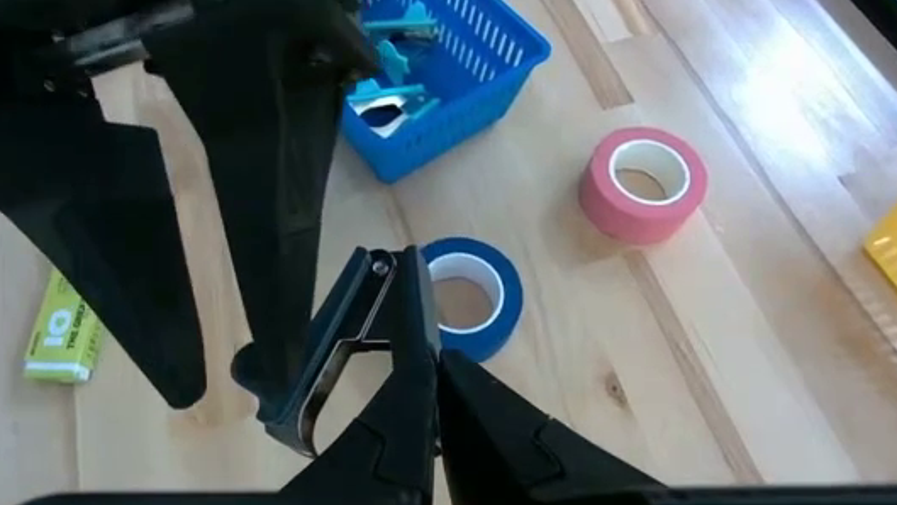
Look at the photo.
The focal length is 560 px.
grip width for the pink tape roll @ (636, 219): 2 in
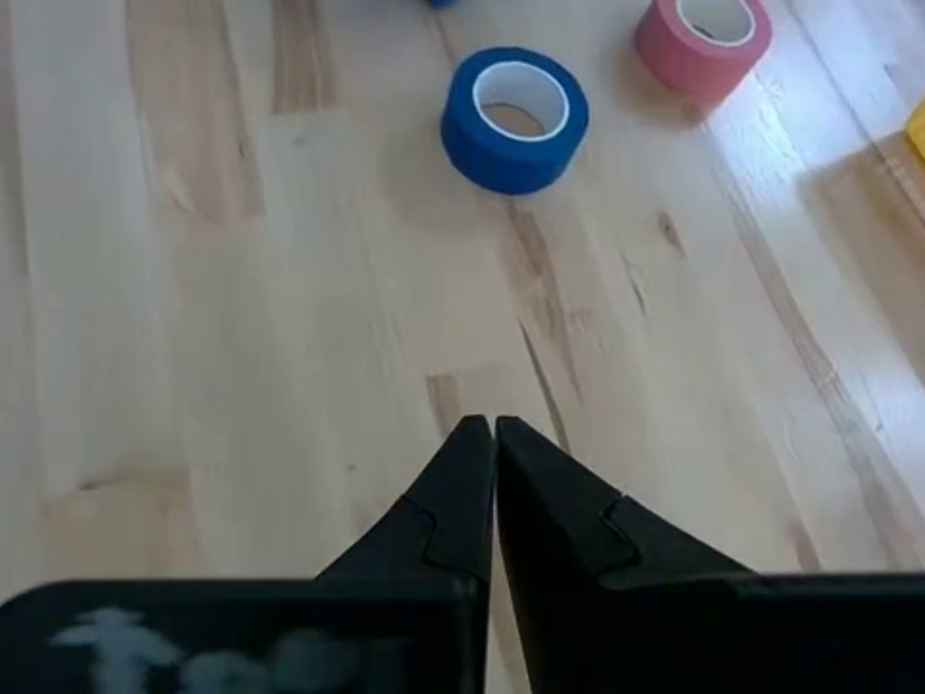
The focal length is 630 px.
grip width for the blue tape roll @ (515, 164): 2 in
